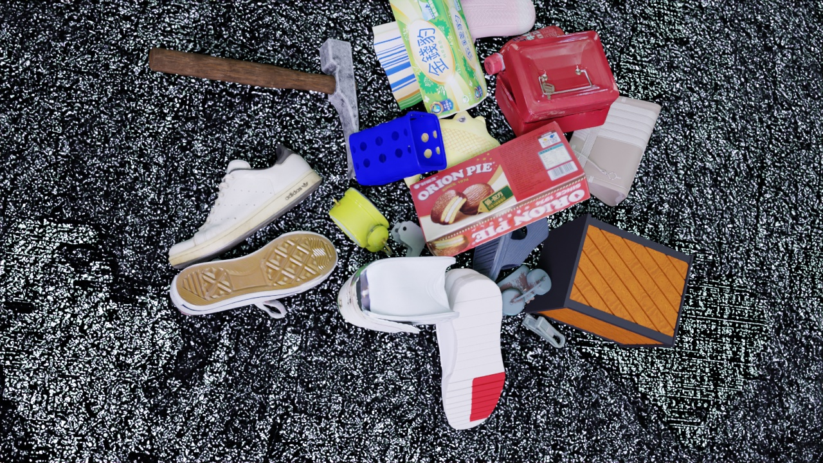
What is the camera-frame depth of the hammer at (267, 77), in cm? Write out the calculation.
Edges: (150, 49), (358, 130)
Real size across the line of sight ≈ 32.0 cm
Size in the image = √((358 - 150)² + (130 - 49)²) = 223 px
Focal length ≈ 590 px
Depth = focal length × real size / size in the image = 590 × 32.0 / 223 = 84.7 cm
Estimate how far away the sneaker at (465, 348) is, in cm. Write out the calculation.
Edges: (465, 268), (472, 427)
Real size across the line of sight ≈ 23.4 cm
Size in the image = √((472 - 465)² + (427 - 268)²) = 159 px
Depth = focal length × real size / size in the image = 590 × 23.4 / 159 = 86.8 cm
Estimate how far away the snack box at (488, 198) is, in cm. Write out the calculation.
Edges: (420, 226), (576, 158)
Real size across the line of sight ≈ 24.5 cm
Size in the image = √((576 - 420)² + (226 - 158)²) = 170 px
Depth = focal length × real size / size in the image = 590 × 24.5 / 170 = 85.0 cm
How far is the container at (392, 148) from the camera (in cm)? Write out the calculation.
Edges: (352, 159), (442, 135)
Real size across the line of sight ≈ 13.8 cm
Size in the image = √((442 - 352)² + (159 - 135)²) = 93 px
Depth = focal length × real size / size in the image = 590 × 13.8 / 93 = 87.5 cm
